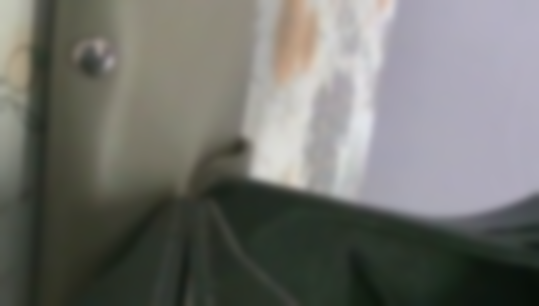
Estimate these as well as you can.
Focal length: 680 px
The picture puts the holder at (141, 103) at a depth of 12.7 cm.
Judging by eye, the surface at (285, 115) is 30.0 cm from the camera.
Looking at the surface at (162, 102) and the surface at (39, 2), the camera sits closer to the surface at (39, 2).
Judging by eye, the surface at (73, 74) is 11.4 cm from the camera.
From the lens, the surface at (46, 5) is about 11.3 cm away.
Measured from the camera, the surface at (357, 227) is 16.2 cm away.
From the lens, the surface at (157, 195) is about 14.0 cm away.
